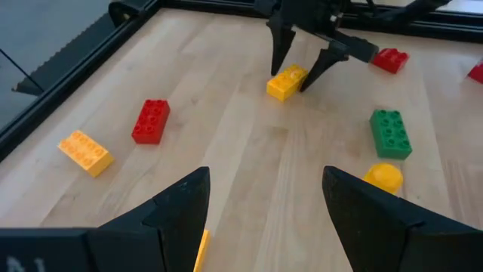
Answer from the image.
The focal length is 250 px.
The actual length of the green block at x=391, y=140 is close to 6.9 cm.
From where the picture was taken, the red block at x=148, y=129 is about 31.9 cm away.
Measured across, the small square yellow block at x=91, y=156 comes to 3.1 cm.
